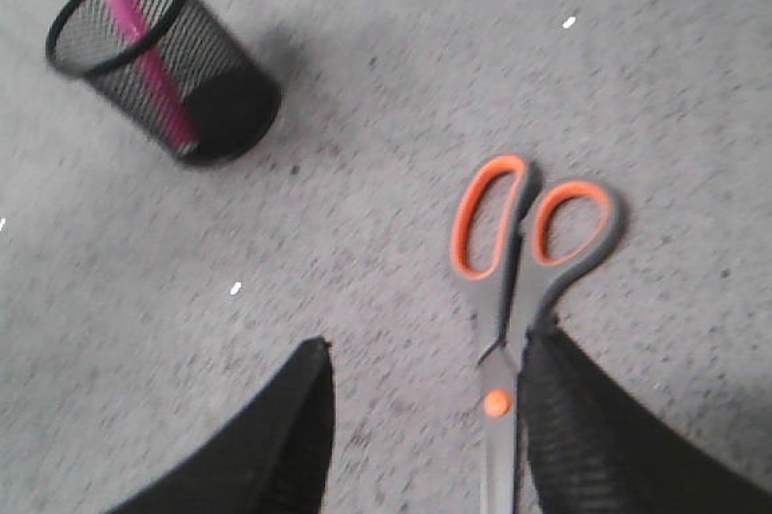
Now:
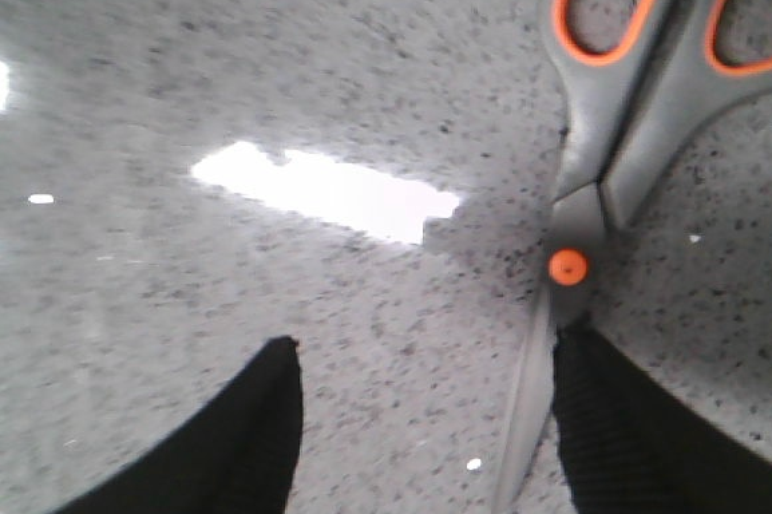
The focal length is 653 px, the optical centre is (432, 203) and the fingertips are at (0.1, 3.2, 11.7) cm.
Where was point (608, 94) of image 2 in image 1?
[492, 291]
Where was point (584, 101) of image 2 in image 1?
[480, 298]
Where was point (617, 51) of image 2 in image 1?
[492, 266]
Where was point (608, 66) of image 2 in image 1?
[489, 276]
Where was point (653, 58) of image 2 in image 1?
[512, 267]
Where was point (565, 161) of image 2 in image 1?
[478, 336]
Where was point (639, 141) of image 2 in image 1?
[517, 314]
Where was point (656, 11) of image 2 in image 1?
[506, 244]
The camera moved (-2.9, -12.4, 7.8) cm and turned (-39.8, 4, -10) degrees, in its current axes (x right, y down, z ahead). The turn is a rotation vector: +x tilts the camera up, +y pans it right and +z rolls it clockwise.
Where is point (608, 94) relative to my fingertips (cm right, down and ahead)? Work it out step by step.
In image 1: (492, 291)
Lens distortion: small
With the camera's turn undone = (492, 291) rotated by (39.8, -4, 10) degrees = (477, -196)
Shift in y = -196 - 94 = -290 px
Pixels from centre = -196 - 203 = -399 px
Depth = (focal length * move down - pixels from centre * move ahead) / shift = (653 * (-12.4) - (-399) * 7.8) / (-290) = (-8097.2 - (-3112.2)) / (-290) = -4985 / (-290) = 17.2 cm
Right of the camera = (x - centre x) * depth / focal length = (608 - 432) * 17.2 / 653 = 4.6 cm
Down from the camera = (y - centre y) * depth / focal length = (94 - 203) * 17.2 / 653 = -2.9 cm
From the fingertips = (right, down, depth) - fingertips = (4.6, -2.9, 17.2) - (0.1, 3.2, 11.7) = (4.5, -6.1, 5.5) cm
Is that point where the fingertips would close? no
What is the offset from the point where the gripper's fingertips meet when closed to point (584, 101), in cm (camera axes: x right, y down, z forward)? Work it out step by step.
In image 1: (480, 298)
Lens distortion: small
With the camera's turn undone = (480, 298) rotated by (39.8, -4, 10) degrees = (462, -190)
Shift in y = -190 - 101 = -291 px
Pixels from centre = -190 - 203 = -393 px
Depth = (focal length * move down - pixels from centre * move ahead) / shift = (653 * (-12.4) - (-393) * 7.8) / (-291) = (-8097.2 - (-3065.4)) / (-291) = -5031.8 / (-291) = 17.3 cm
Right of the camera = (x - centre x) * depth / focal length = (584 - 432) * 17.3 / 653 = 4.0 cm
Down from the camera = (y - centre y) * depth / focal length = (101 - 203) * 17.3 / 653 = -2.7 cm
From the fingertips = (right, down, depth) - fingertips = (4.0, -2.7, 17.3) - (0.1, 3.2, 11.7) = (3.9, -5.9, 5.6) cm
Is that point where the fingertips would close? no
